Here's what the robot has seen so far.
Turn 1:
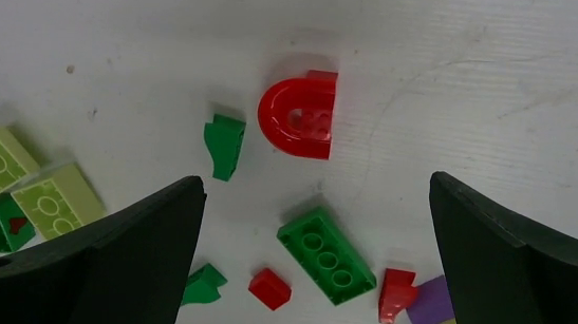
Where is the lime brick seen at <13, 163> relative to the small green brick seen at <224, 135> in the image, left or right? left
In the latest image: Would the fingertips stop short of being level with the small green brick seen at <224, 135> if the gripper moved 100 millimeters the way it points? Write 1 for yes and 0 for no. 0
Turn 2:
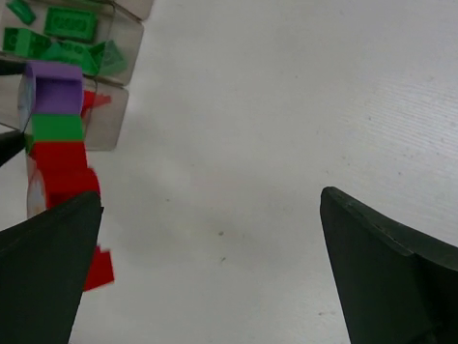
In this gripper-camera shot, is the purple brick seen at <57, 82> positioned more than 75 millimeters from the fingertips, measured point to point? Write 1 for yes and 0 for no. 1
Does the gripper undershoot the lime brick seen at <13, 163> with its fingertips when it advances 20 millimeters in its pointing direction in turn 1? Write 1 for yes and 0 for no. 1
